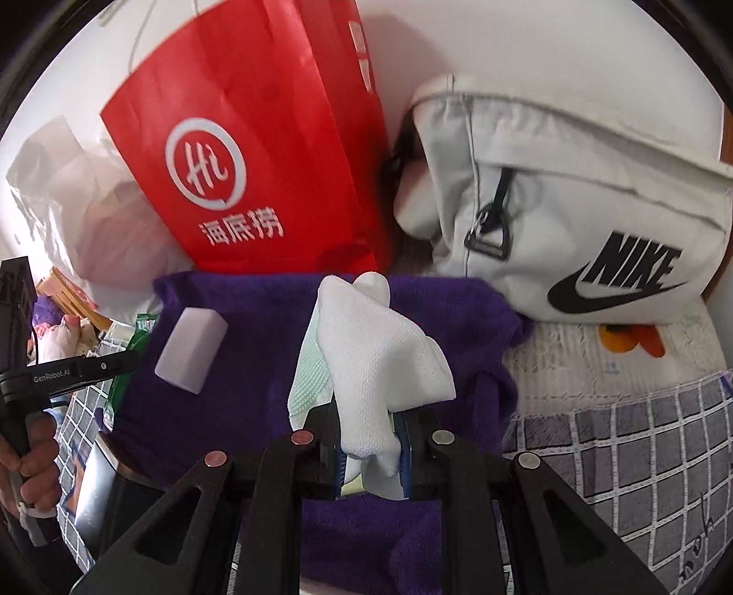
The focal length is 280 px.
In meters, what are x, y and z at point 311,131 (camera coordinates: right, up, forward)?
(-0.037, 0.111, 0.145)

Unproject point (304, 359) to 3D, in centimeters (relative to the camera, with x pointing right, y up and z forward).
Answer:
(-3.3, -2.3, 13.1)

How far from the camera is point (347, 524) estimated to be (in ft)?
0.45

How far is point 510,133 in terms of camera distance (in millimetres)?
127

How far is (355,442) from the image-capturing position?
7.8 cm

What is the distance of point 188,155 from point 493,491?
265 mm

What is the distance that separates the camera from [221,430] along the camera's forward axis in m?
0.20

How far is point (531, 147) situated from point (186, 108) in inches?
9.03

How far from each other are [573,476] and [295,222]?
0.880ft

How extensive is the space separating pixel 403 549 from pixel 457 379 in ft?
0.37

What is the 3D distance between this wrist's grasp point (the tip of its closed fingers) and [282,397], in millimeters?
109

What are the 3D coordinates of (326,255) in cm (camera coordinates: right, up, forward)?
(-3.7, 4.6, 22.5)

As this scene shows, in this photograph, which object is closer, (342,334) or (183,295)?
(342,334)

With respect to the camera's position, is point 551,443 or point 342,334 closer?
point 342,334

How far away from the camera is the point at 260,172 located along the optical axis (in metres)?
0.17

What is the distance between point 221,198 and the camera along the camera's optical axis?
0.19 metres

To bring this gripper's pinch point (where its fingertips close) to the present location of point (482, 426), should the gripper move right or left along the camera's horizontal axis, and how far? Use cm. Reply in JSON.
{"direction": "right", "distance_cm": 6.0}

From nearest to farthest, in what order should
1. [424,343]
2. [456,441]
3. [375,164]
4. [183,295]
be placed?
[456,441]
[424,343]
[375,164]
[183,295]

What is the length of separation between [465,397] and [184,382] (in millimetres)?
228

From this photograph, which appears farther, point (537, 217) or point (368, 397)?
point (537, 217)

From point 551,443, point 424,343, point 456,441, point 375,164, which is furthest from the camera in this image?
point 375,164

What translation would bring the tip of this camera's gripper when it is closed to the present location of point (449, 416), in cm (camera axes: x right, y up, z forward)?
(4.7, -2.9, 3.4)

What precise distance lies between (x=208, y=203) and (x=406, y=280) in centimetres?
17.9

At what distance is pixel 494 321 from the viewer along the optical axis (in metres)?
0.17

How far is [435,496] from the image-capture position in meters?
0.06

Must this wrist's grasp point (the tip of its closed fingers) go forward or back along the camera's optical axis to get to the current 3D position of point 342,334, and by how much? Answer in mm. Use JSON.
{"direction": "back", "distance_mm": 30}

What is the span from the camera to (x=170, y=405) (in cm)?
21.3
